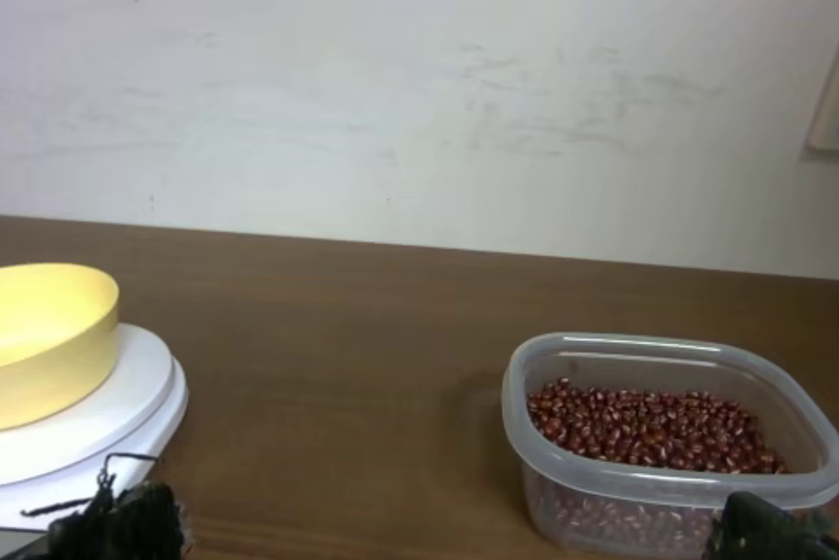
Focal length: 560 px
When the bowl at (11, 327) is dragged toward the photo's centre, which side of it trails, right or left? -> Left
The bowl at (11, 327) would fall on which page of a book spread, left or right, if the image is printed as-is? -> Left
